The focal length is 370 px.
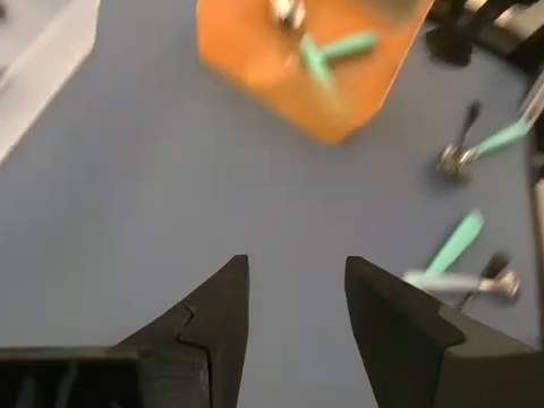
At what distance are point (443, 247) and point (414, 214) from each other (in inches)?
1.63

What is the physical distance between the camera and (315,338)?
28.0 cm

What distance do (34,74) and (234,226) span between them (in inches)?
6.99

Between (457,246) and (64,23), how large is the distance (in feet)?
1.254

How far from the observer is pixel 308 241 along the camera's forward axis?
0.313 meters

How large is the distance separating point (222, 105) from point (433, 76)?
296 mm

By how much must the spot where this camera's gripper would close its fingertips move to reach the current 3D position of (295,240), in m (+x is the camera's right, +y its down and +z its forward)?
(0.011, 0.011, 0.200)

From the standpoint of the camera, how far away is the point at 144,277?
0.257 meters

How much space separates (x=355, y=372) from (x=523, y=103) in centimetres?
45.9

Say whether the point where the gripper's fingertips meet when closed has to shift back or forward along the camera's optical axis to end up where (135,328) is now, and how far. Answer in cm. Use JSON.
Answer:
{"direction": "forward", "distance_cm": 13.2}

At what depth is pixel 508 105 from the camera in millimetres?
506

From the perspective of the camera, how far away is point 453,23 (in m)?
0.299

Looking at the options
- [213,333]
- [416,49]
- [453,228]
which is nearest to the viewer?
[213,333]

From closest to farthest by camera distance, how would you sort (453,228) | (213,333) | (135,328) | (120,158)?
1. (213,333)
2. (135,328)
3. (120,158)
4. (453,228)

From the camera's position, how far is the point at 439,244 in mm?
362

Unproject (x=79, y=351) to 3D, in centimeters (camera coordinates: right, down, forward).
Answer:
(-1.9, 1.4, 3.5)

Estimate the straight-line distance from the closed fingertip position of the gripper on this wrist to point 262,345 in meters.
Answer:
0.177

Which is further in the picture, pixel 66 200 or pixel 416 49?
pixel 416 49

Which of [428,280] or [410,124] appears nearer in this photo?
[428,280]

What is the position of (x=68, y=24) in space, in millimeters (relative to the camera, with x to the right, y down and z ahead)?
(-148, -131, 263)

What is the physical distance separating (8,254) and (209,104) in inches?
7.78

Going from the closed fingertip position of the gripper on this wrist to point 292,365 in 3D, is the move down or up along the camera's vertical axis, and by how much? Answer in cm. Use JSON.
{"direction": "down", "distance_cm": 9.8}

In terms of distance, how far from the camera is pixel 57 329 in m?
0.226

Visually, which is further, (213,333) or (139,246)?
(139,246)

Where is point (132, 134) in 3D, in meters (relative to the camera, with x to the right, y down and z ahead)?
(-0.115, -0.057, 0.299)

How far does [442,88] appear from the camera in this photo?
47.0cm

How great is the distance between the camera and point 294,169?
339 mm
